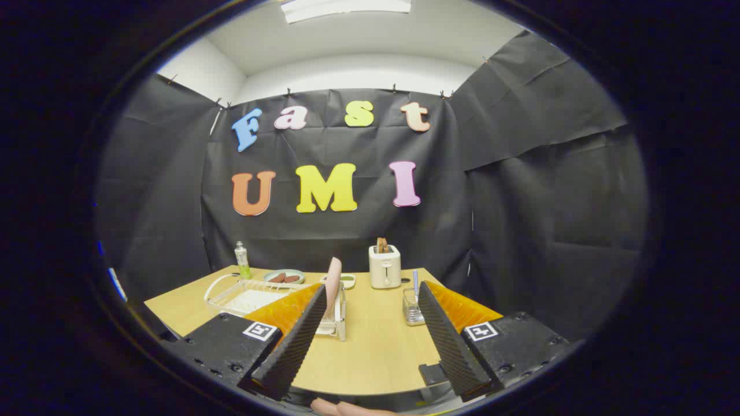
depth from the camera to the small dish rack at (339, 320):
34.6 centimeters.
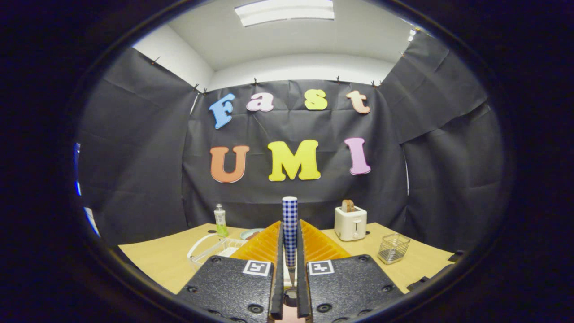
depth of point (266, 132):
100.8 centimeters.
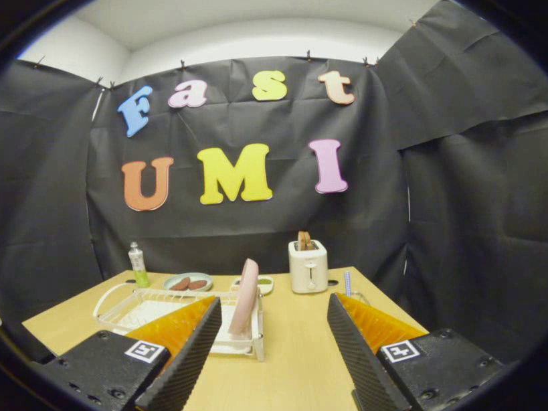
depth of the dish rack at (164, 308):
50.9 centimeters.
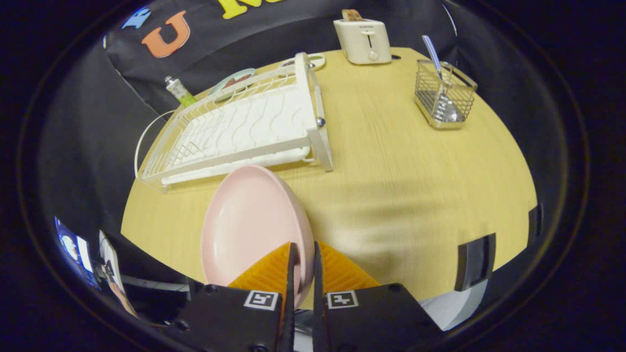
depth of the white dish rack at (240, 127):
33.2 centimeters.
